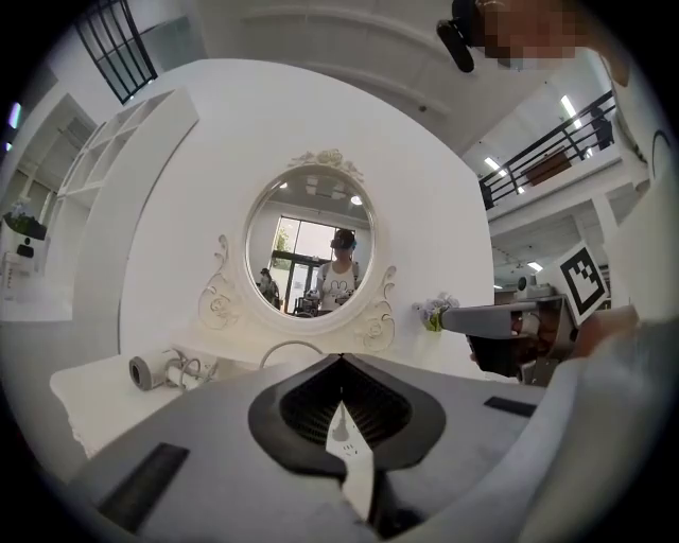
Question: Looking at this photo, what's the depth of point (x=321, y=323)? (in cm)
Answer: 47.8 cm

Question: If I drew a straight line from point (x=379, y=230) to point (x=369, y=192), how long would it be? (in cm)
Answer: 16.7 cm

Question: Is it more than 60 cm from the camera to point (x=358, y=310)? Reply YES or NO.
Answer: NO

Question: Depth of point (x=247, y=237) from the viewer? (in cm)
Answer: 49.8 cm

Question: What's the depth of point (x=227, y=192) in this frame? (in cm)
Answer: 49.9 cm

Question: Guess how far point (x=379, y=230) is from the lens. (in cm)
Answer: 57.5 cm

